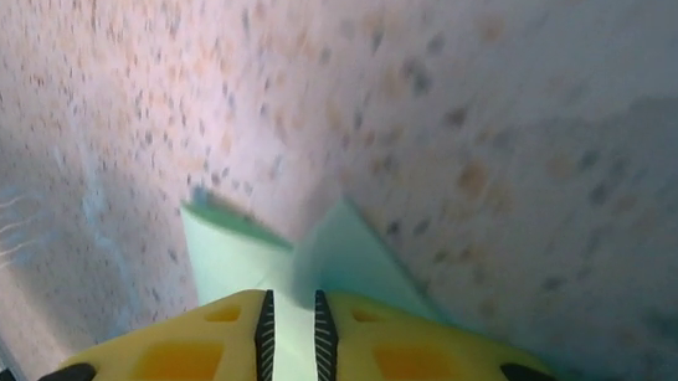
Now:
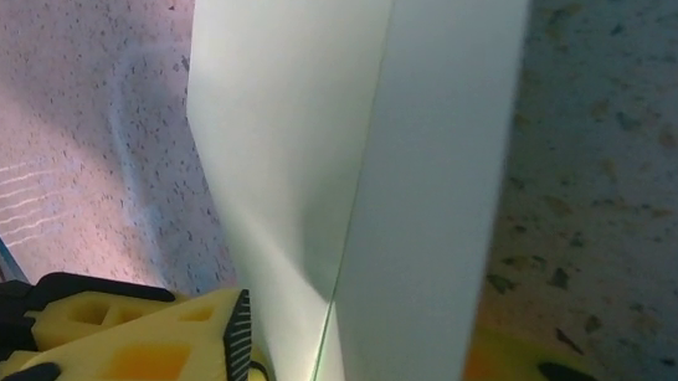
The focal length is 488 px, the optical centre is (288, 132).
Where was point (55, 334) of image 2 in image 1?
out of view
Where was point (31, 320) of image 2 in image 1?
out of view
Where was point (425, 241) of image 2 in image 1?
out of view
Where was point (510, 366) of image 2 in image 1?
on the gripper
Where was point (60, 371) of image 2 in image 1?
on the gripper
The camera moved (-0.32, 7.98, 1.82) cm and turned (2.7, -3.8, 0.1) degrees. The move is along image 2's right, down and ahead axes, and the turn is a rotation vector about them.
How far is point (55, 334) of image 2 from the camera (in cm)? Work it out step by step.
Same point in image 1: out of view, so can't triangulate
Depth: about 12.3 cm
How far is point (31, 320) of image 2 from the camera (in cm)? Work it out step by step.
Same point in image 1: out of view, so can't triangulate
Depth: about 12.5 cm
